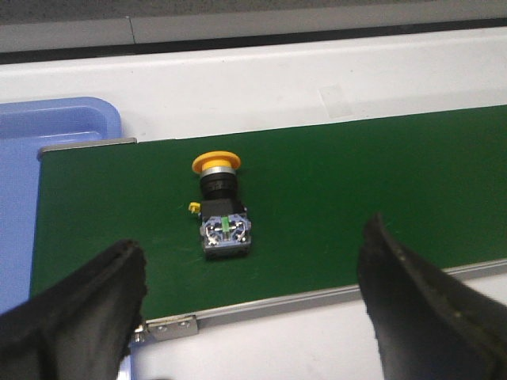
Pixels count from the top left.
Which is nearer the gripper, the green tray at (x=430, y=170) or the blue tray at (x=32, y=126)?
[A] the green tray
[B] the blue tray

A

